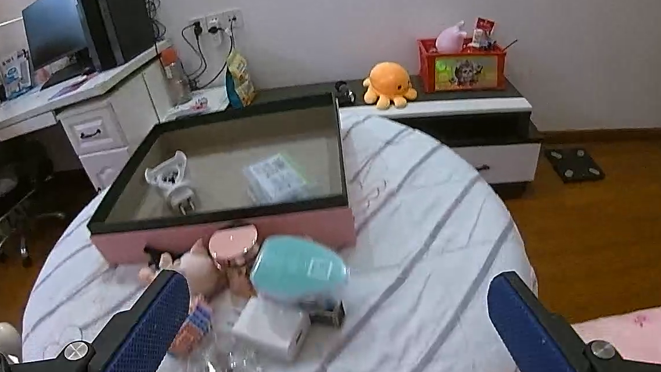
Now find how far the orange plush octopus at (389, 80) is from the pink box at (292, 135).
31.6 in
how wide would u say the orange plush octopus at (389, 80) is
6.4 in
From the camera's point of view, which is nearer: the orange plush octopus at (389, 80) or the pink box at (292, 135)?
The pink box
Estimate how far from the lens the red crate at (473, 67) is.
49.1 in
